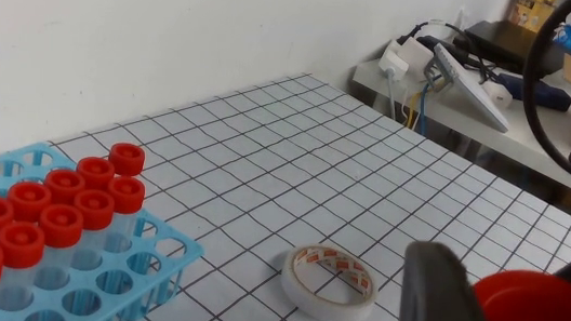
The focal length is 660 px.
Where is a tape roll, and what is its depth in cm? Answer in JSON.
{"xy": [329, 283], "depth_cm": 59.3}
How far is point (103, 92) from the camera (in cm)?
70.6
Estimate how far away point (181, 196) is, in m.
0.646
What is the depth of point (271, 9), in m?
0.889
